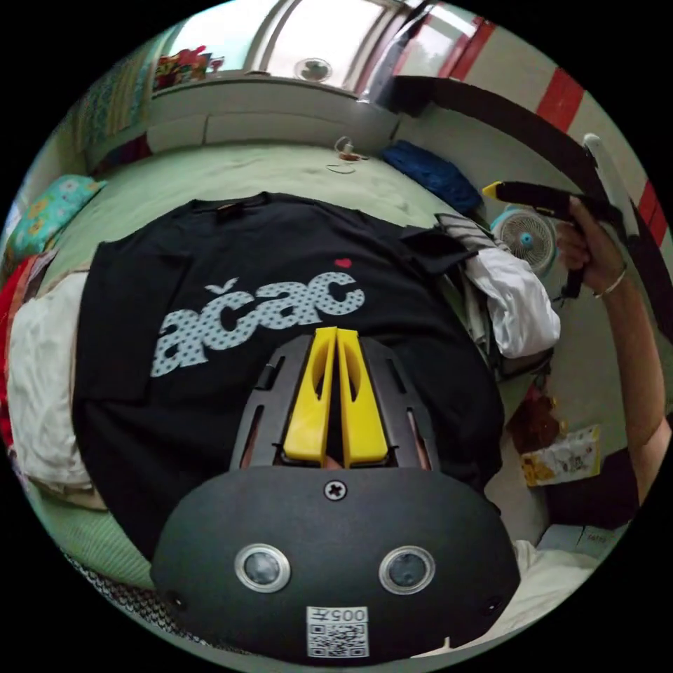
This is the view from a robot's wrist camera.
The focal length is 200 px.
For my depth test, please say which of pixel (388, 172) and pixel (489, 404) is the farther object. Pixel (388, 172) is the farther one.
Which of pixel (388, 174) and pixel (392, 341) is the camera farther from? I think pixel (388, 174).
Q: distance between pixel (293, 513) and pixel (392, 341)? Straight line: 34.1 cm.
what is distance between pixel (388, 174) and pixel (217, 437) Around 158.2 cm.
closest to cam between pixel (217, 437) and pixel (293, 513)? Pretty sure it's pixel (293, 513).
